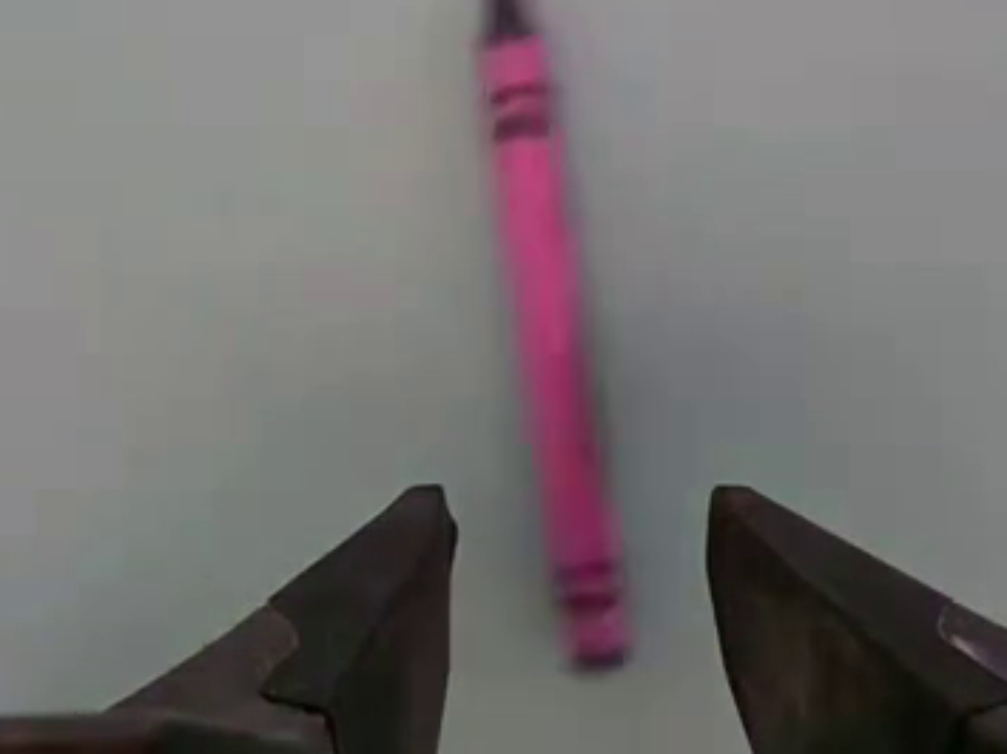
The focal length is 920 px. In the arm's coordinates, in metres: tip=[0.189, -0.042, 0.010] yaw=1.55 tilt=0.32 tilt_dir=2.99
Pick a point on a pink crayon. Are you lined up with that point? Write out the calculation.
Pink crayon: pixel (544, 311)
Going straight down, the gripper lands at: (580, 532)
Offset right in the image ≈ -0.005 m
Offset up in the image ≈ 0.026 m
Image right, in the arm's axes = (cos(yaw), sin(yaw)) = (cos(1.55), sin(1.55)) = (0.021, 1.000)
Image up, in the arm's axes = (-sin(yaw), cos(yaw)) = (-1.000, 0.021)
Move = offset right × image right + offset up × image up = -0.005 × (0.021, 1.000) + 0.026 × (-1.000, 0.021) = (-0.026, -0.004) m
Target = tip + move = (0.189, -0.042) + (-0.026, -0.004) = (0.163, -0.046) m
Distance to move = √((-0.026)² + (-0.004)²) = 0.026 m
Lined up (within 0.02 m)? 0.026 ≥ 0.02, so no
